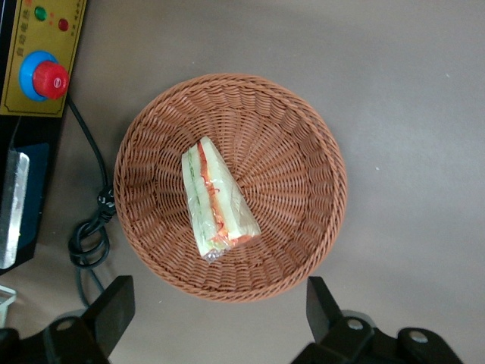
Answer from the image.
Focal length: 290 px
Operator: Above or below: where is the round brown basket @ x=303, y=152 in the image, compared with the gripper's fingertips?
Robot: above
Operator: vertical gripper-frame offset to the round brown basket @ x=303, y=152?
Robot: up by 5.9 cm
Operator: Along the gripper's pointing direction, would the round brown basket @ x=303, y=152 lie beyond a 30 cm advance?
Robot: no
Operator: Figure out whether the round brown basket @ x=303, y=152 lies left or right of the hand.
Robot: right
